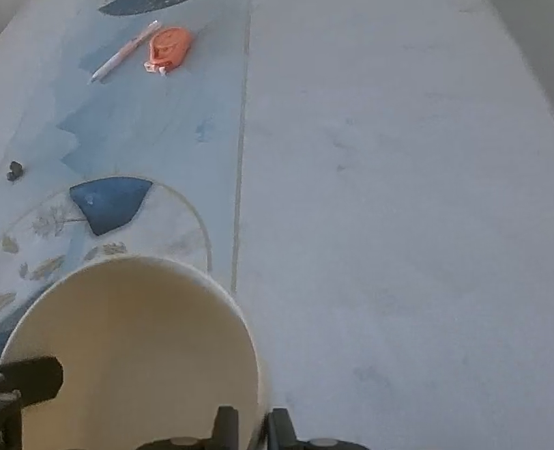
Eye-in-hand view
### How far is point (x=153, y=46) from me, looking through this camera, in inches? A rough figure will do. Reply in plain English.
Point (x=153, y=46) has a depth from the camera of 23 in.

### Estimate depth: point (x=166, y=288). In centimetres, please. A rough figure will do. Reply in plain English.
From the viewpoint of this photo, point (x=166, y=288) is 17 cm away.

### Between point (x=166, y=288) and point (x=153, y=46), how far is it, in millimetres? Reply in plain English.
The 3D distance between point (x=153, y=46) and point (x=166, y=288) comes to 497 mm.

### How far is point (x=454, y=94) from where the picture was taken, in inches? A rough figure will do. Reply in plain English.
The range from the camera to point (x=454, y=94) is 19 in.

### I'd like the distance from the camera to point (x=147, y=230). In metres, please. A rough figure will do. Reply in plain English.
Point (x=147, y=230) lies at roughly 0.43 m from the camera.

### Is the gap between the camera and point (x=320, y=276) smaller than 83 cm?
yes

